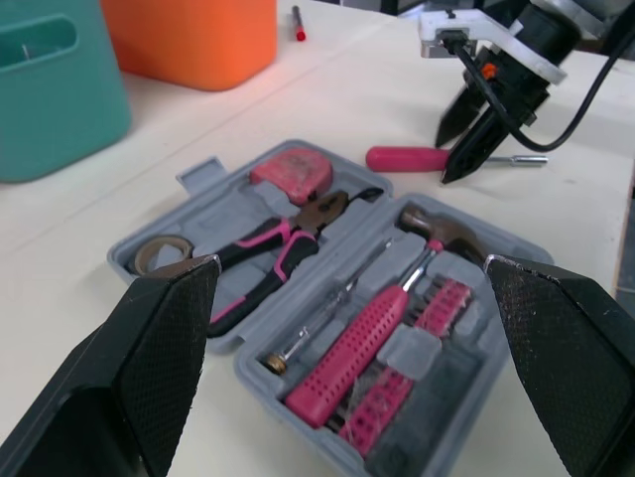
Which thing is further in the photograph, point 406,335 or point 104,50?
point 104,50

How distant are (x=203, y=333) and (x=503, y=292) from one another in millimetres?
72

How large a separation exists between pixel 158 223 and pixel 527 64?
11.77 inches

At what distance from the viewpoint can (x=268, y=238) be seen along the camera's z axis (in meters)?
0.283

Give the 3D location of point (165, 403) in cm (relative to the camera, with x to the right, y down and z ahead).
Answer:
(-2.7, 2.9, 6.7)

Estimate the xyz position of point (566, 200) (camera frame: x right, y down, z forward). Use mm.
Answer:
(216, -33, 343)

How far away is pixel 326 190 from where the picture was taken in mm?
333

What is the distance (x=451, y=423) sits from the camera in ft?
0.634

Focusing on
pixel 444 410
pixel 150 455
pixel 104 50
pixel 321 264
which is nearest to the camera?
pixel 150 455

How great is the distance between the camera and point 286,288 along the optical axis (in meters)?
0.252

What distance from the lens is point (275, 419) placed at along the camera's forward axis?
21.1cm

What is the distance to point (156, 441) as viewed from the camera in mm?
65

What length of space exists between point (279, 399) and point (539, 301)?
16.0 centimetres

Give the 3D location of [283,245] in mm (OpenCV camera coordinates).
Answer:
(-28, 6, 287)

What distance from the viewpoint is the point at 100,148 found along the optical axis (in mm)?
392

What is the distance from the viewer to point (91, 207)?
33.2 cm

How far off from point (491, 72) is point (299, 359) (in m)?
0.263

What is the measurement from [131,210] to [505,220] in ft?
1.031

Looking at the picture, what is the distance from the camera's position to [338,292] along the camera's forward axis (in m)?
0.256

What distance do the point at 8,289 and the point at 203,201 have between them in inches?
5.84

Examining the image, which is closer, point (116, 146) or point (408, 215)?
point (408, 215)

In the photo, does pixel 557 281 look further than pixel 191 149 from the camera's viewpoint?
No

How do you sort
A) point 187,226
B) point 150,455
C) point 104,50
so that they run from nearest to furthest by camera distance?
point 150,455 < point 187,226 < point 104,50
